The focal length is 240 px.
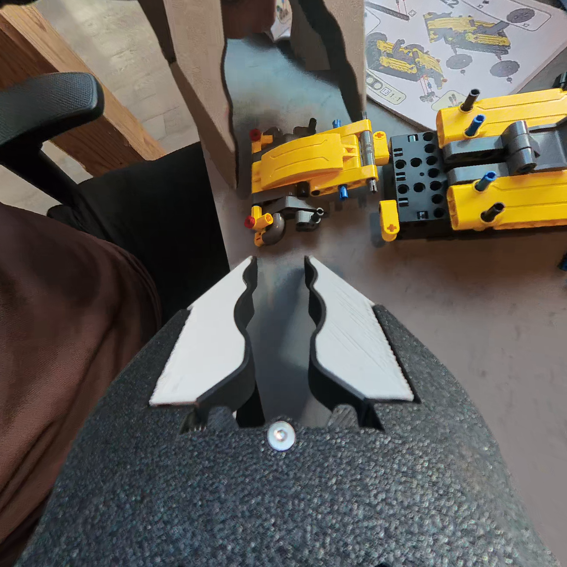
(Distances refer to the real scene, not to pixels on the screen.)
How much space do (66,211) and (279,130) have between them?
350mm

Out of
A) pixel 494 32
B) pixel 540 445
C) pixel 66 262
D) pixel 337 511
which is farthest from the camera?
pixel 66 262

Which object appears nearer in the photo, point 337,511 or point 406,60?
point 337,511

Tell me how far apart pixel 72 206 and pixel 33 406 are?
30.8cm

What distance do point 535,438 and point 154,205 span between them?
0.418m

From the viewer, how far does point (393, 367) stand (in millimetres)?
71

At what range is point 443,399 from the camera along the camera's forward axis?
63 mm

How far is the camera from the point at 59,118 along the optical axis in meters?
0.287

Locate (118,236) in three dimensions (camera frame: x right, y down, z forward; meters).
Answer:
(-0.229, -0.066, 0.331)

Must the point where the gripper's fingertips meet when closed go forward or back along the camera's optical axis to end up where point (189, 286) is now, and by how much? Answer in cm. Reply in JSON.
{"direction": "forward", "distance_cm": 17.7}

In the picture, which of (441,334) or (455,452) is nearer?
(455,452)

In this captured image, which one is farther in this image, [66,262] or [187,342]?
[66,262]

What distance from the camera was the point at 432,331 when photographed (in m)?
0.133

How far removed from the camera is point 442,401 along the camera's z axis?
6.3 centimetres

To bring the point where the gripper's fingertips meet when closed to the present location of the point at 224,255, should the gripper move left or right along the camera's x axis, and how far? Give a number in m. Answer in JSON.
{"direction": "left", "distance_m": 0.084}

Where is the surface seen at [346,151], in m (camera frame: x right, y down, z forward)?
(0.037, -0.077, 0.139)

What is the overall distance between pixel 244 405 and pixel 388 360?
4.61 inches

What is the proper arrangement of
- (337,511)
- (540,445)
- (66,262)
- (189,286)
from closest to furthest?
(337,511) < (540,445) < (66,262) < (189,286)

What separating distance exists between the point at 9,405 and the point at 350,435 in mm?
225

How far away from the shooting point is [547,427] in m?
0.113

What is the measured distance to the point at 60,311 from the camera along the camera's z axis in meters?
0.197

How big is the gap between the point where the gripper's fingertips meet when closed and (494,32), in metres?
0.224

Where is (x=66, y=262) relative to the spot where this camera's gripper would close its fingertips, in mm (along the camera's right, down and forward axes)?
(-201, -5, 68)

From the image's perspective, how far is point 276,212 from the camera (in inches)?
5.96

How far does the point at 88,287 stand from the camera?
22.5cm

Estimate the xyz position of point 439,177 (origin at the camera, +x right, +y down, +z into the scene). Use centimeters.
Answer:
(8.4, -5.8, 12.9)

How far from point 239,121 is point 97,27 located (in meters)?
2.330
